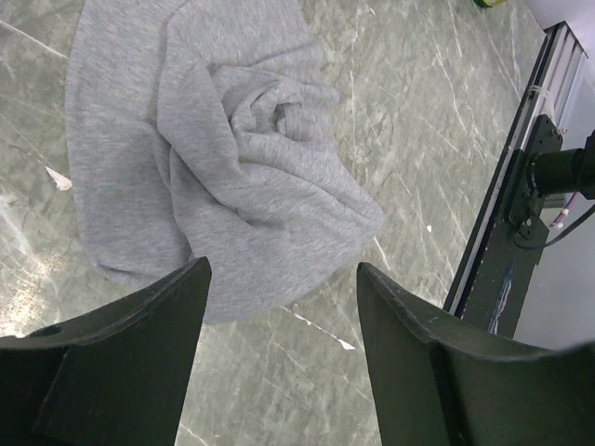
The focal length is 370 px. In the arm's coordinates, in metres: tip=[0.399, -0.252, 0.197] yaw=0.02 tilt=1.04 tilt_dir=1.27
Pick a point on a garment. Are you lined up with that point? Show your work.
Garment: at (201, 144)
Spot straight below the gripper: (190, 260)
Gap right in the image ≈ -0.008 m (measured parallel to the ground, though from here the point appears right of the landing spot)
Gap up in the image ≈ 0.081 m
Image right, in the arm's axes = (cos(yaw), sin(yaw)) = (cos(0.02), sin(0.02)) = (1.000, 0.020)
Image up, in the arm's axes = (-sin(yaw), cos(yaw)) = (-0.020, 1.000)
Move = gap right · image right + gap up · image up = -0.008 · (1.000, 0.020) + 0.081 · (-0.020, 1.000) = (-0.010, 0.081) m
Goal = tip + move = (0.399, -0.252) + (-0.010, 0.081) = (0.389, -0.171) m
Length of the move = √((-0.010)² + 0.081²) = 0.082 m
Lined up (within 0.02 m)? 0.082 ≥ 0.02, so no
